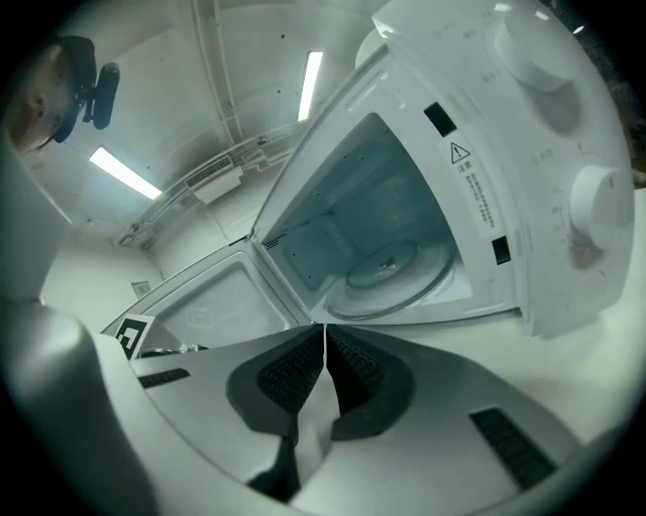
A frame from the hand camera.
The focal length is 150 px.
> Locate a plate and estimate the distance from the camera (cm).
[395, 271], 24.8 cm
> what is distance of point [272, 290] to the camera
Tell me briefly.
Point [272, 290] sits about 28.2 cm away.
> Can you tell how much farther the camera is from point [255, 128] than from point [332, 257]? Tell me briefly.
Something like 194.9 cm.
